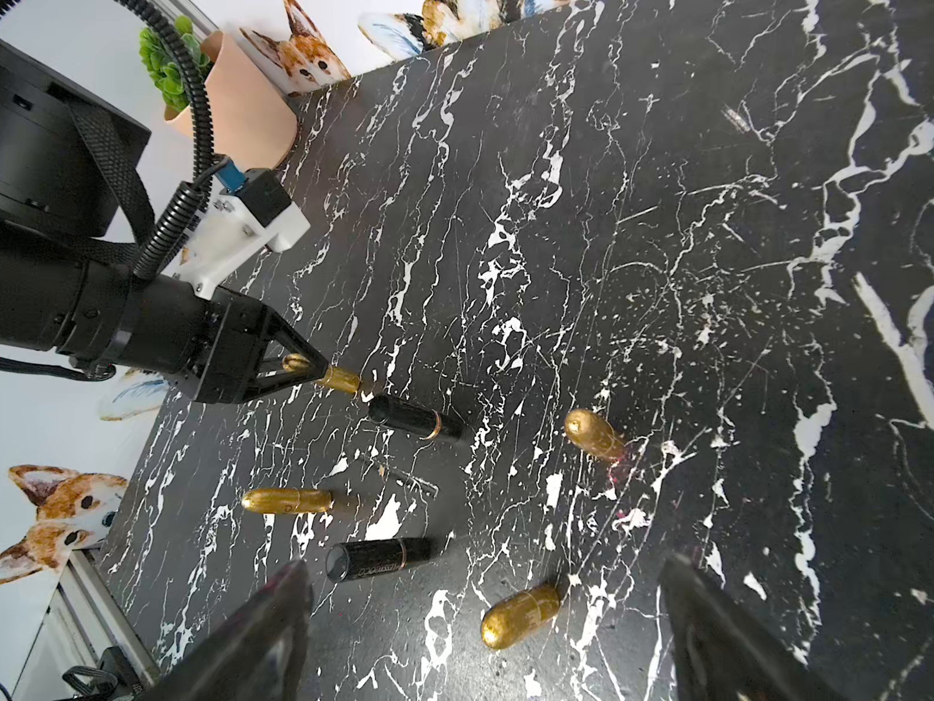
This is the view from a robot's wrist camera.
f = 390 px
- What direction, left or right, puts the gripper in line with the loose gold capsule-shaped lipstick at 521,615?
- Right, that's it.
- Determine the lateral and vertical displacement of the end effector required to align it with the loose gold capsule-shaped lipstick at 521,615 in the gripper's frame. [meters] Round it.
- It's 0.01 meters to the right and 0.11 meters down.
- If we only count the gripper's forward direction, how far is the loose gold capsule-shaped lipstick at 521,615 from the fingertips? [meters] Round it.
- 0.06 meters.
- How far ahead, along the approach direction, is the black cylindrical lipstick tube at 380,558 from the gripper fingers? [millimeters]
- 101 millimeters in the pointing direction.
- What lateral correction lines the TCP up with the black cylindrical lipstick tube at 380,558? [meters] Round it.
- Just about 0.07 meters to the left.
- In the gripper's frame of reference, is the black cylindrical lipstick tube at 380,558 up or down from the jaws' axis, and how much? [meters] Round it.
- For the arm to point straight at the black cylindrical lipstick tube at 380,558, its up/down shift in the tool frame is 0.13 meters down.
